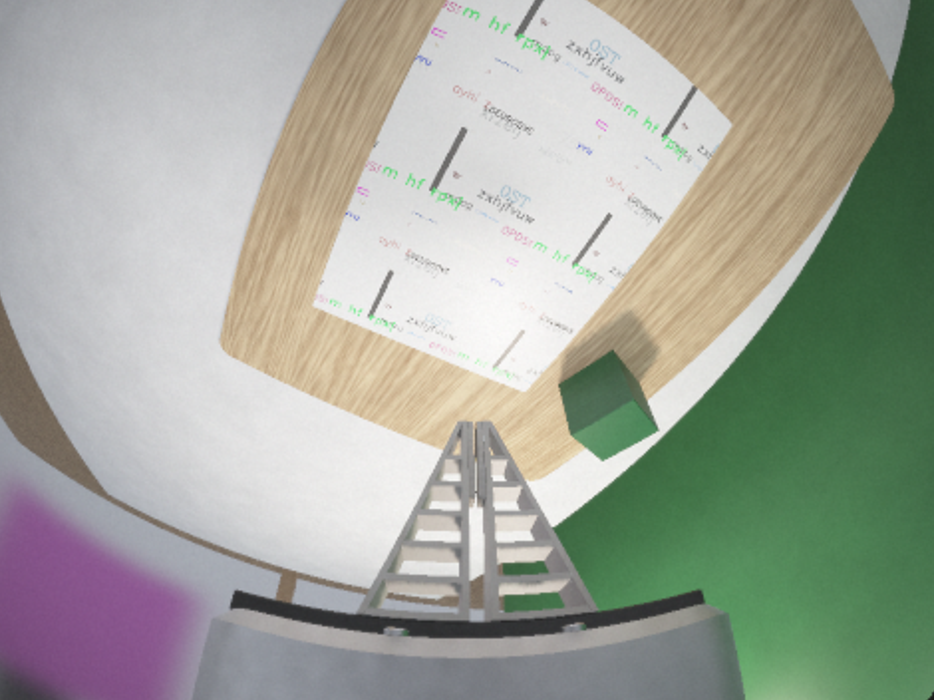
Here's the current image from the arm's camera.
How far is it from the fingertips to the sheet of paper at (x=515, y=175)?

18.2 cm

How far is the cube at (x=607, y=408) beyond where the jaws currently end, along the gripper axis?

11.9 cm

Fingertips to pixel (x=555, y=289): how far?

19.7 cm

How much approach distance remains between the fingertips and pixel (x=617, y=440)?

11.4 cm

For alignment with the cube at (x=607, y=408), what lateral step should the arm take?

12.3 cm to the right

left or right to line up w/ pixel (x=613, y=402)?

right

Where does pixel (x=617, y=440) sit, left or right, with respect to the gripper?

right

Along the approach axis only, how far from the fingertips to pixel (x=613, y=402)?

12.2 cm

